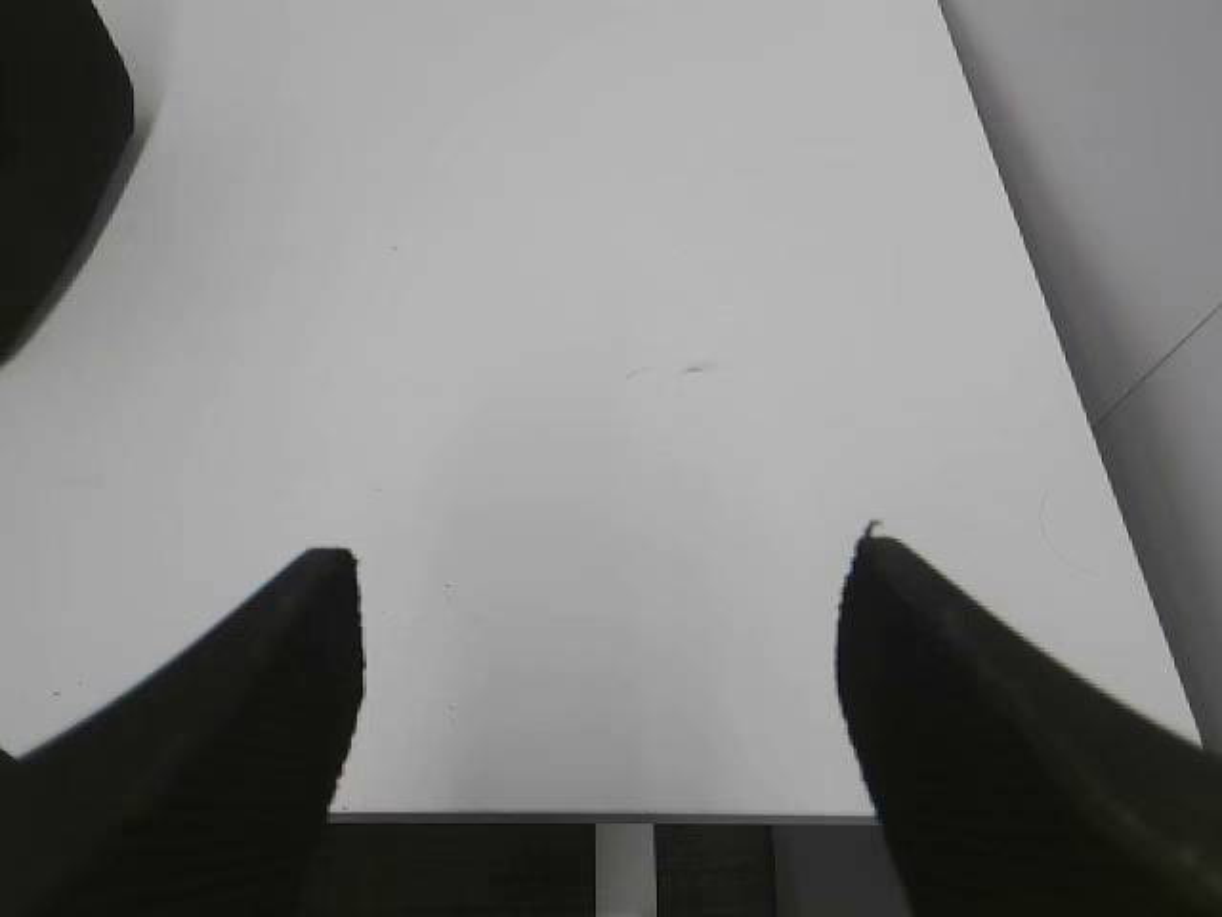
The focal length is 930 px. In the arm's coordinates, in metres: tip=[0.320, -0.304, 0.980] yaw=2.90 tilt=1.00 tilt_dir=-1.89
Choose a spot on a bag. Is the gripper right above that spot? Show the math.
Bag: at (48, 155)
Going straight down, the gripper lands at: (524, 852)
Gap right in the picture: about -0.178 m
Gap up in the picture: about 0.224 m
Picture right, in the arm's axes = (cos(yaw), sin(yaw)) = (cos(2.90), sin(2.90)) = (-0.971, 0.239)
Picture up, in the arm's axes = (-sin(yaw), cos(yaw)) = (-0.239, -0.971)
Move = gap right * picture right + gap up * picture up = -0.178 * (-0.971, 0.239) + 0.224 * (-0.239, -0.971) = (0.119, -0.260) m
New position = tip + move = (0.320, -0.304) + (0.119, -0.260) = (0.439, -0.564) m
Distance to move = sqrt(0.119^2 + (-0.260)^2) = 0.286 m
Lined up (within 0.02 m)? 0.286 >= 0.02, so no
